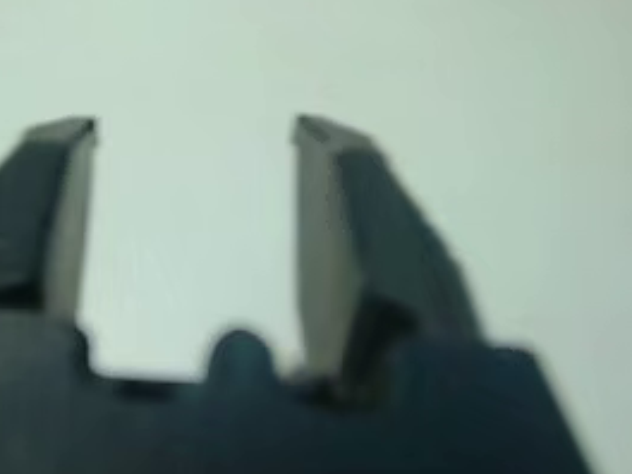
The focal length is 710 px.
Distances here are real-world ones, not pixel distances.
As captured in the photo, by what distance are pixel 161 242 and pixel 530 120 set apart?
0.189m

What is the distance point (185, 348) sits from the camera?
234 millimetres

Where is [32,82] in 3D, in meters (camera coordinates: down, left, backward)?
(-0.078, 0.142, -0.336)

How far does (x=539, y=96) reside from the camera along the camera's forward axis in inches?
14.55

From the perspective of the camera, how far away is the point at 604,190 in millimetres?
321

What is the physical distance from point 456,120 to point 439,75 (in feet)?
0.138

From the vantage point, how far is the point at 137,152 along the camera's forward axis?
1.003ft

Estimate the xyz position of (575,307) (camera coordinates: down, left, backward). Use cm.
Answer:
(2.4, -9.0, -27.0)

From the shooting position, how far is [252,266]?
265mm

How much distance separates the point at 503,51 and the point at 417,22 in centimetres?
5.0

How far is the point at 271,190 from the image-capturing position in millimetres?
297

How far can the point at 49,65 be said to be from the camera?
0.350 metres

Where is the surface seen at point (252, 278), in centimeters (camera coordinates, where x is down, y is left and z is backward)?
(1.5, 2.3, -26.1)

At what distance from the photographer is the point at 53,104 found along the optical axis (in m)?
0.325

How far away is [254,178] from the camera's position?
0.989 feet
